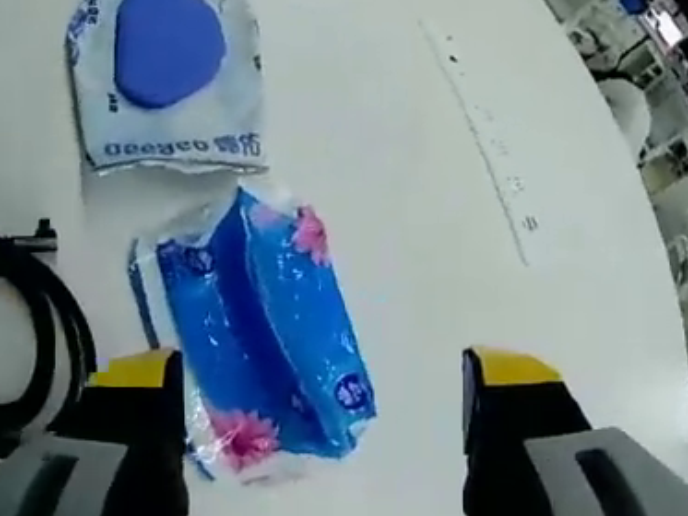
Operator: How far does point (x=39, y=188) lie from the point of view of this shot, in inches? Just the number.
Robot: 6.3
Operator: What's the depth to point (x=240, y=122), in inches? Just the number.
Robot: 8.6
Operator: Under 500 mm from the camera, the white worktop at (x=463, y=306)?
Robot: yep
